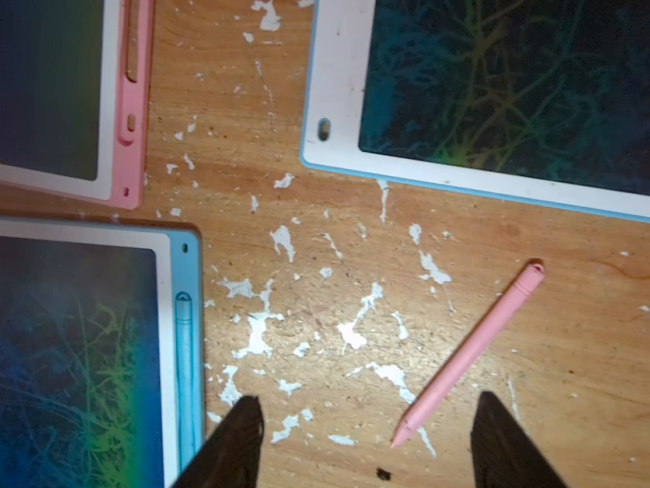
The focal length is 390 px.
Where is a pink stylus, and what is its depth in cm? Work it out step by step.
Location: (530, 277)
Edges: (391, 446), (541, 264)
Apparent size = sqrt((541 - 391)^2 + (446 - 264)^2) = 236 px
Physical size: about 12.0 cm
Distance = focal length * physical size / apparent size = 390 * 12.0 / 236 = 19.8 cm
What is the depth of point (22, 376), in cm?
24.3
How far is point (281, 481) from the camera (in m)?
0.226
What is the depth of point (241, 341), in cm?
22.0
